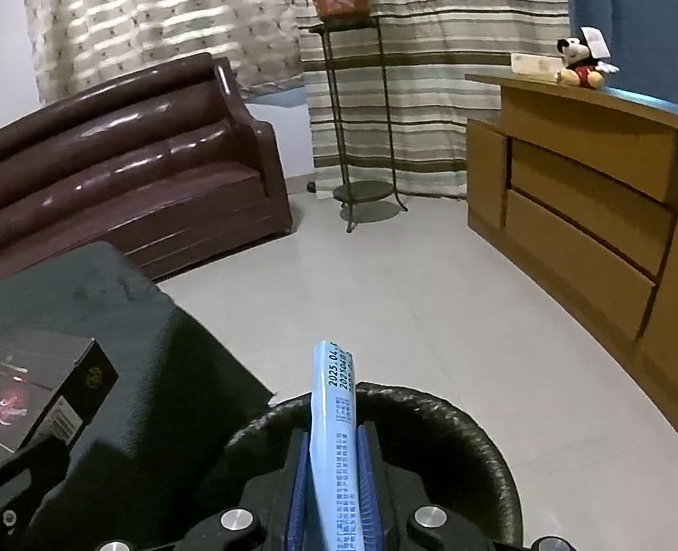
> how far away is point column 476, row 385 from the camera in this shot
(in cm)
Looks like 88.7 cm.
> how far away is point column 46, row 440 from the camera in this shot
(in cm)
Looks like 9.1 cm.
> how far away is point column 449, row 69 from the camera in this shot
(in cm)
Looks like 157.9 cm.
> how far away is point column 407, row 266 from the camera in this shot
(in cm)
Looks like 141.6 cm.
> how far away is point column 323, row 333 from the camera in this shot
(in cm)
Looks like 115.3 cm.
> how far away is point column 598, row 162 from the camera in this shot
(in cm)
Looks like 77.0 cm.
